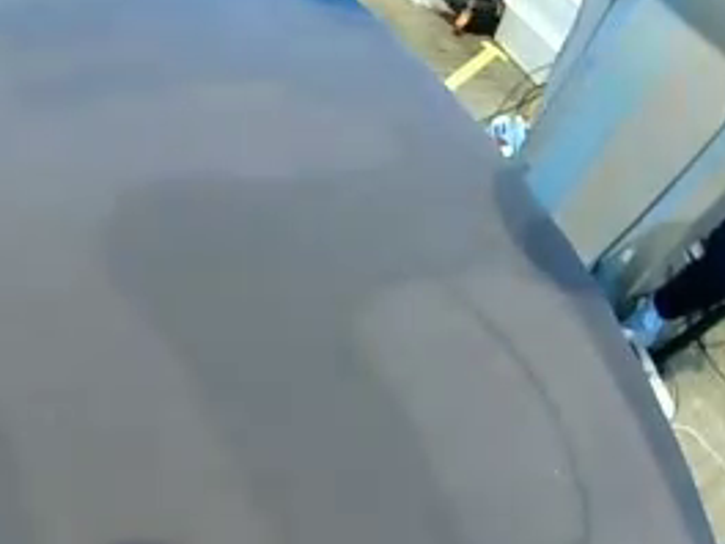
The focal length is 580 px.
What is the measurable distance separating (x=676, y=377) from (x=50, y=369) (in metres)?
1.87

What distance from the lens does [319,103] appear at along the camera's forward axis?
0.54 m

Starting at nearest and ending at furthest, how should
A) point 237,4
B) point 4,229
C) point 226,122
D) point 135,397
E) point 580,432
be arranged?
point 135,397, point 4,229, point 580,432, point 226,122, point 237,4

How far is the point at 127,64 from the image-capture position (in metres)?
0.51

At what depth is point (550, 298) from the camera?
1.608 feet

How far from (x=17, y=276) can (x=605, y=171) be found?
2.517 feet

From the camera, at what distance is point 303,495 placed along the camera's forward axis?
32.2 centimetres

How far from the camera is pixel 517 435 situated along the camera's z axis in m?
0.40

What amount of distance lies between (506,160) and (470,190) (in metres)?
0.08

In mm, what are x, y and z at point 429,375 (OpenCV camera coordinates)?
(48, 69, 401)

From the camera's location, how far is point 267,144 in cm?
48.5

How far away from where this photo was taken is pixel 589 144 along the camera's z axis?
80.5 centimetres

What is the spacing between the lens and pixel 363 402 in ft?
1.22

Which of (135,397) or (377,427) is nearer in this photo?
(135,397)

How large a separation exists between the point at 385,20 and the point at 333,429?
7.581 ft

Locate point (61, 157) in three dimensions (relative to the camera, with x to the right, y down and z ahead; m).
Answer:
(-0.228, -0.103, 0.416)

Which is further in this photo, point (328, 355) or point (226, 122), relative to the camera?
point (226, 122)

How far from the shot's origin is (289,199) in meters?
0.45

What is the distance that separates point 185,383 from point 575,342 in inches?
12.63

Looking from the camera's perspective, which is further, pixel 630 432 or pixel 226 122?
pixel 226 122

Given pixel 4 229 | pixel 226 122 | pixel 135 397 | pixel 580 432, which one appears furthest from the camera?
pixel 226 122

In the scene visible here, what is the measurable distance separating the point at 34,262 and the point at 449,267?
1.018 feet

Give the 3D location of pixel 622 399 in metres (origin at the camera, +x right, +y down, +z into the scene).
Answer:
(0.227, 0.091, 0.459)
